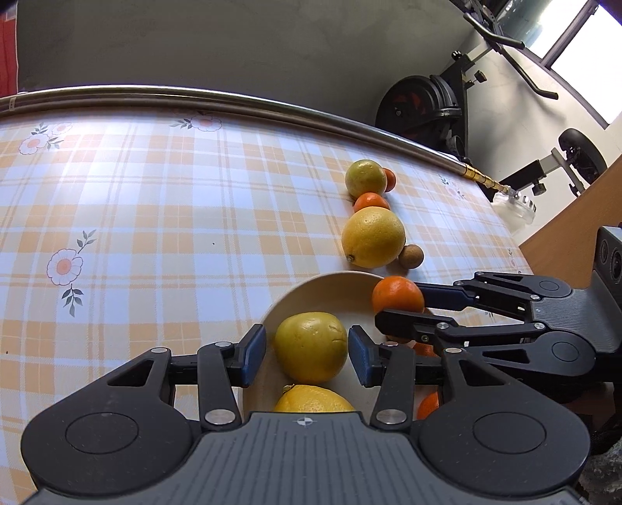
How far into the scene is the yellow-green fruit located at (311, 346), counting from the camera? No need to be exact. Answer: Approximately 16 centimetres
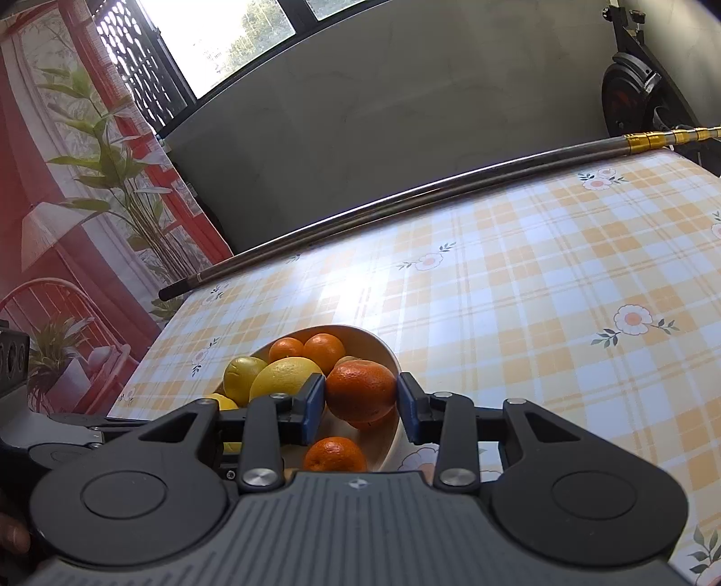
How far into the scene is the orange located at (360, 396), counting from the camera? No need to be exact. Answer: Approximately 13 centimetres
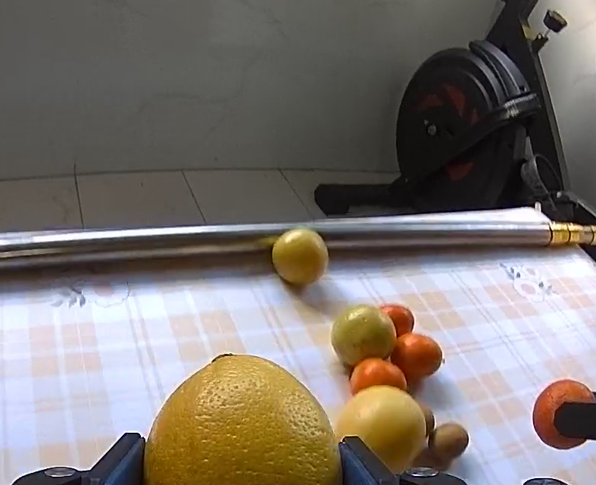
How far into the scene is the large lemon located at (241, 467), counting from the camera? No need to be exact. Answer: Approximately 11 centimetres
